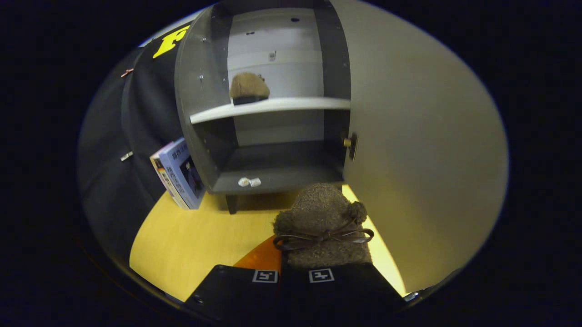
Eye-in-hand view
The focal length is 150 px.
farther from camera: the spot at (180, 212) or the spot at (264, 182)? the spot at (180, 212)
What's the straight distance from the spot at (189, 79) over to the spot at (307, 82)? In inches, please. 15.6 in
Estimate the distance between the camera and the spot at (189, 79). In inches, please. 8.4 in
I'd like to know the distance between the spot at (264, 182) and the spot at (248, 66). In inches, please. 18.6 in
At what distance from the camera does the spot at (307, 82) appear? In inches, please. 17.8 in
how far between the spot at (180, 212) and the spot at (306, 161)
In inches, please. 20.5 in
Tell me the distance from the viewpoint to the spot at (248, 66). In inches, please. 15.6 in
